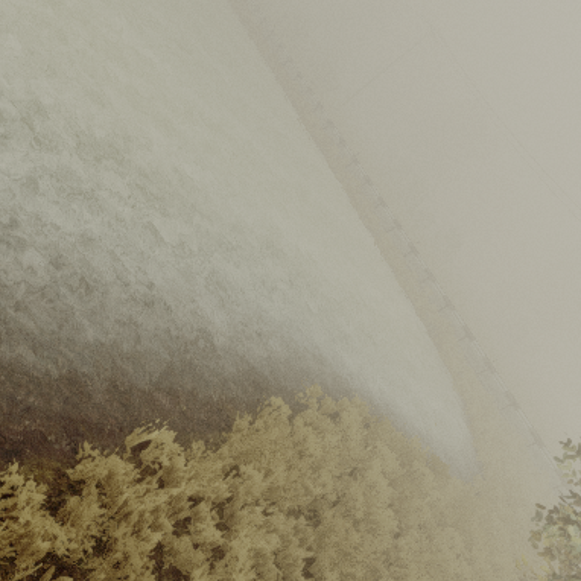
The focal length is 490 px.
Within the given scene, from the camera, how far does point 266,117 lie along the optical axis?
81.2 feet

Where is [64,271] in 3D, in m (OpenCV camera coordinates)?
(-2.88, -0.24, 6.07)

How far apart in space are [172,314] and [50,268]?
1993mm

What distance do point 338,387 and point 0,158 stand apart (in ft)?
25.3

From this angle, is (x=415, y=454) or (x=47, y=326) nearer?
(x=47, y=326)

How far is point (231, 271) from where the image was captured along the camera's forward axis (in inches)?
399

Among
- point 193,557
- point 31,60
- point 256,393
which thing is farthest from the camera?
point 31,60

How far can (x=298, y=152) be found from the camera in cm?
2624

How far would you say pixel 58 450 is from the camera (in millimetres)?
4480

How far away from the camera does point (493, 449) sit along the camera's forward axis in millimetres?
18108

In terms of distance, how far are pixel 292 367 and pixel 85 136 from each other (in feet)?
19.1

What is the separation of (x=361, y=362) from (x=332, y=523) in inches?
278

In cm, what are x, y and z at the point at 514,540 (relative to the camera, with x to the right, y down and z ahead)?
(612, 686, 1353)

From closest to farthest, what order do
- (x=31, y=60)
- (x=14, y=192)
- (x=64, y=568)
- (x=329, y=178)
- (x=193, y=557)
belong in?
(x=64, y=568) < (x=193, y=557) < (x=14, y=192) < (x=31, y=60) < (x=329, y=178)

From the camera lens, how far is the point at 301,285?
13256 mm

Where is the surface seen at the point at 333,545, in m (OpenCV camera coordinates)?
(0.57, 3.38, 6.44)

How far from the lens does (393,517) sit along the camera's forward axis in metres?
8.30

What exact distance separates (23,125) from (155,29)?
1262 centimetres

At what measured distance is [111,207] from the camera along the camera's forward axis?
26.0 feet

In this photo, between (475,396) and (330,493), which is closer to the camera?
(330,493)

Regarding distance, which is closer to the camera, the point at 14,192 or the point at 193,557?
the point at 193,557
